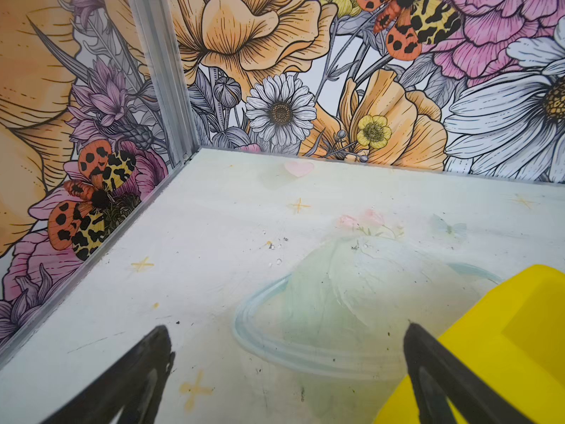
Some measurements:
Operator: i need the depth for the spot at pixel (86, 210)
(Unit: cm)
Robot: It's about 31.3 centimetres away.
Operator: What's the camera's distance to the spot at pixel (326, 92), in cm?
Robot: Its depth is about 38.1 centimetres.
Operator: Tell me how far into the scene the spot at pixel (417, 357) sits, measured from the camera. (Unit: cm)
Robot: Its depth is about 8.7 centimetres.
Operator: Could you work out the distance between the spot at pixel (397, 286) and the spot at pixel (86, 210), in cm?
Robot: They're about 38.3 centimetres apart.
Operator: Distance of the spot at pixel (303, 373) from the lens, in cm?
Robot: Roughly 18.9 centimetres from the viewpoint.
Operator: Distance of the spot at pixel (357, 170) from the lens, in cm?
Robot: Close to 41.4 centimetres.
